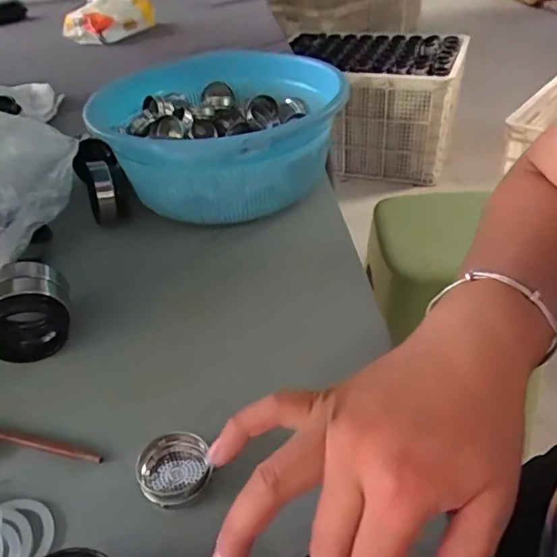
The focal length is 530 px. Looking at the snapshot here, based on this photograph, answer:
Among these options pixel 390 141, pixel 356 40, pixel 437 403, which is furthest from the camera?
pixel 356 40

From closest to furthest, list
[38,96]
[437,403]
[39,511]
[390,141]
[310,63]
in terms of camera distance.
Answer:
[437,403] → [39,511] → [310,63] → [38,96] → [390,141]

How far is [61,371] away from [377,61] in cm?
183.3

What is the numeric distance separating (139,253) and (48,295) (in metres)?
0.137

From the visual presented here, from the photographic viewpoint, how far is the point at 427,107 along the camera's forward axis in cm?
187.4

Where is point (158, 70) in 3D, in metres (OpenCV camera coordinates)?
(-0.154, -0.268, 0.680)

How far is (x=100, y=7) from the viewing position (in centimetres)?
133.4

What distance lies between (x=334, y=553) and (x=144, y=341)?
1.006ft

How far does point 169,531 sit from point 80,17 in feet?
4.573

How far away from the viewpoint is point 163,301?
0.522 meters

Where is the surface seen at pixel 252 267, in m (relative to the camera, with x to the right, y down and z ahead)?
(-0.027, -0.012, 0.551)

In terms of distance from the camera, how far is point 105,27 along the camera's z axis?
1.275 m

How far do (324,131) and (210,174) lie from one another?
13.1 cm

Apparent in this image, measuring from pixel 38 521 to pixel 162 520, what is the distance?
7.7cm

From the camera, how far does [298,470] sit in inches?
9.32

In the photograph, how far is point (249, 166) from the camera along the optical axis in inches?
19.37

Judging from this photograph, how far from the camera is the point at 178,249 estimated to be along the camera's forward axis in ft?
1.815

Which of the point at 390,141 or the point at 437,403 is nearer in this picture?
the point at 437,403

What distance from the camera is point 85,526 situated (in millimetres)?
321

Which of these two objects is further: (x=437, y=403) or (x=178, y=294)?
(x=178, y=294)

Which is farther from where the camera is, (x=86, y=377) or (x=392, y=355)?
(x=86, y=377)

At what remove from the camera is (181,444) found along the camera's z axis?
34.4 centimetres

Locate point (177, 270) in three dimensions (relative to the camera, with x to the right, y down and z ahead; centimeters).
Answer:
(-10.5, -0.9, 54.3)
